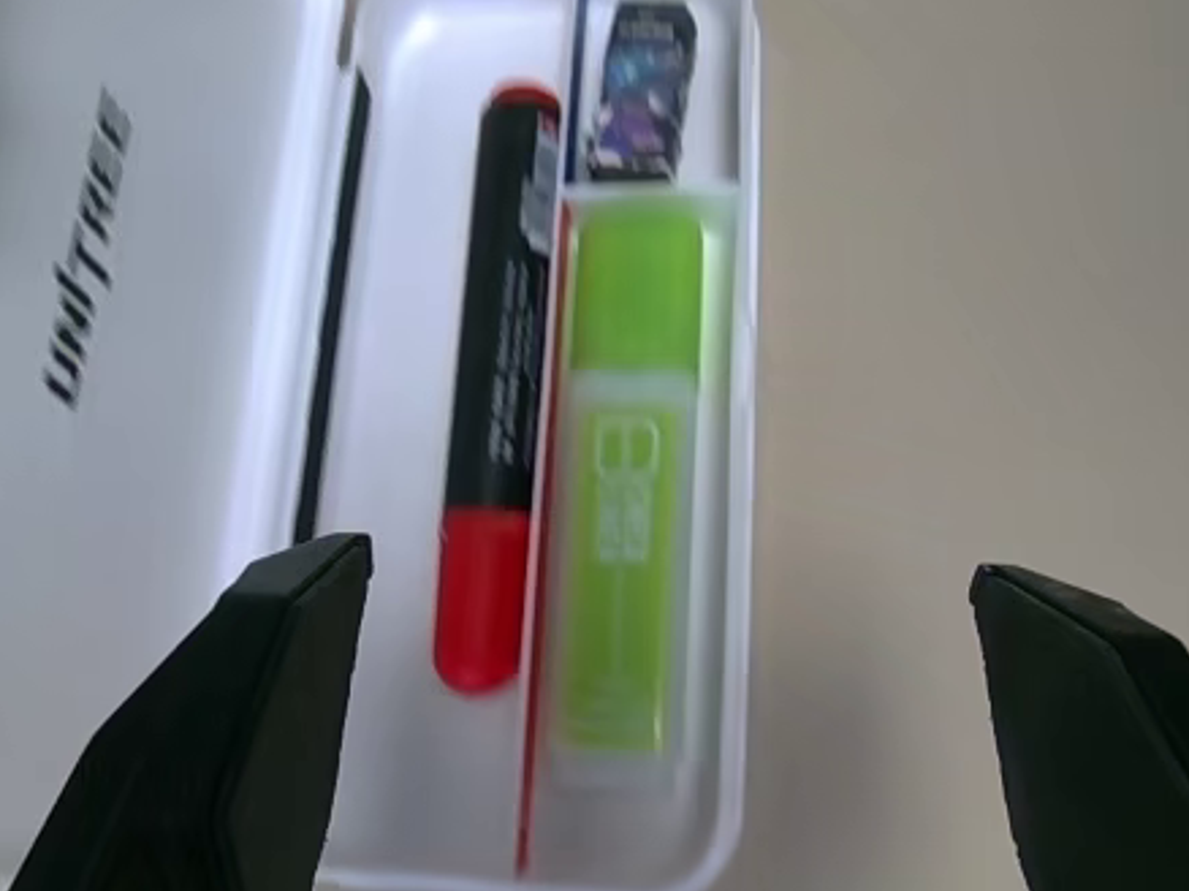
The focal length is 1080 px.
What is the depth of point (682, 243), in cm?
21.1
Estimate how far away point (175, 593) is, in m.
0.186
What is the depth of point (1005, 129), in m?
0.219
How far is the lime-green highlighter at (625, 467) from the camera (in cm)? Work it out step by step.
Actual size ≈ 11.1 cm
Endpoints: (609, 777), (639, 205)
Size in pixels = √((639 − 609)² + (777 − 205)²) = 573 px
Depth = focal length × actual size ÷ size in pixels = 1080 × 11.1 ÷ 573 = 20.9 cm
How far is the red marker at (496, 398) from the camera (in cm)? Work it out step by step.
Actual size ≈ 12.4 cm
Endpoints: (473, 692), (521, 85)
Size in pixels = √((521 − 473)² + (692 − 85)²) = 609 px
Depth = focal length × actual size ÷ size in pixels = 1080 × 12.4 ÷ 609 = 22.0 cm
